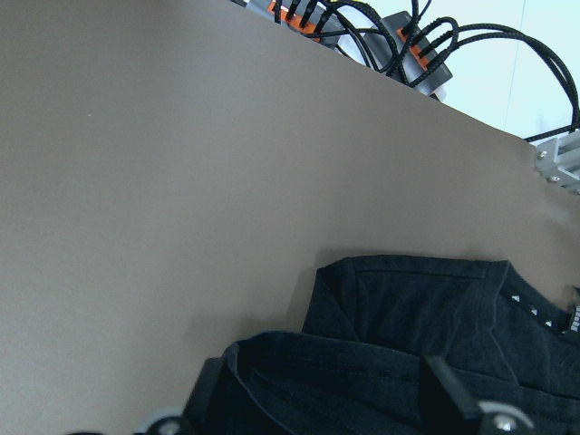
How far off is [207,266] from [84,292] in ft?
0.261

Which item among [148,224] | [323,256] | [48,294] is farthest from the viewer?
[323,256]

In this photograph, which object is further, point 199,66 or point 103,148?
point 199,66

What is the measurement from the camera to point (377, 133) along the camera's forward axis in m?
0.362

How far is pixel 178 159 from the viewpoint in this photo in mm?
308

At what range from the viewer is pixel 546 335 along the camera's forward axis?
14.46 inches

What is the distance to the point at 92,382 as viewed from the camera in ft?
0.844

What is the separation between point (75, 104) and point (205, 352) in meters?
0.194

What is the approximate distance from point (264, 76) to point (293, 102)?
31 mm

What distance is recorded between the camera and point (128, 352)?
26.8 cm

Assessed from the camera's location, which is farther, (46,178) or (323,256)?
(323,256)

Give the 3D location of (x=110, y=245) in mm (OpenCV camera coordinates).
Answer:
(-120, 17, 281)

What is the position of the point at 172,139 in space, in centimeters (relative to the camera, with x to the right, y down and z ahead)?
(-8.7, -5.9, 31.0)

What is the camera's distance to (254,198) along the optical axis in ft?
1.044

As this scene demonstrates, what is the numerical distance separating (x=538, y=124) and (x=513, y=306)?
10.03 inches

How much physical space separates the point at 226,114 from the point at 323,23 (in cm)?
15.8

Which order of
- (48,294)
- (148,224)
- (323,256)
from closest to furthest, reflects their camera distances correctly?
(48,294) → (148,224) → (323,256)

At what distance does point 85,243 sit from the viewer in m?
0.277

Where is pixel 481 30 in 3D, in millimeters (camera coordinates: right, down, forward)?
(209, -207, 460)

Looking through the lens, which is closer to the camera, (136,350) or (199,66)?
(136,350)

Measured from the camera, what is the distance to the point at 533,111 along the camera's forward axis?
1.652ft

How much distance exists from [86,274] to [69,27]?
7.11 inches

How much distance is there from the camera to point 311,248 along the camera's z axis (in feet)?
1.056
